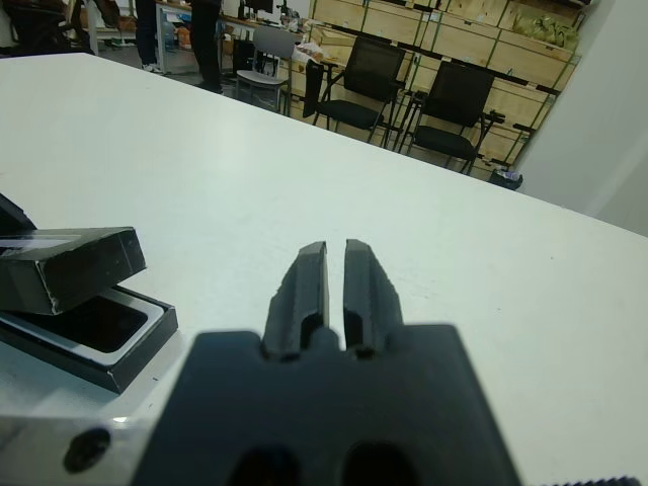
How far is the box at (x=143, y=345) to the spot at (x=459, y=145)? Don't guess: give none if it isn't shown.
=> Approx. 92.1 in
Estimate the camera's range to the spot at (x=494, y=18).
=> Approx. 86.8 in
